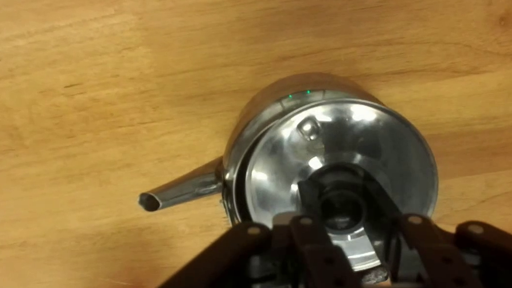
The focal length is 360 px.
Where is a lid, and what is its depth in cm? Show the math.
Position in the image: (350, 131)
Edge pixels: (247, 166), (431, 153)
Size in pixels = √((431 - 247)² + (166 - 153)²) = 184 px
True size ≈ 8.6 cm
Depth = focal length · true size / size in pixels = 360 · 8.6 / 184 = 16.8 cm
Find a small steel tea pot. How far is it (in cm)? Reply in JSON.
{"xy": [314, 124], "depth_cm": 16.2}
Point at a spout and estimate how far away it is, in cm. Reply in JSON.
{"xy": [208, 182], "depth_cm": 19.6}
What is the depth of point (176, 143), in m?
0.265
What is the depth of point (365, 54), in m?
0.240
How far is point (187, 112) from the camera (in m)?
0.255
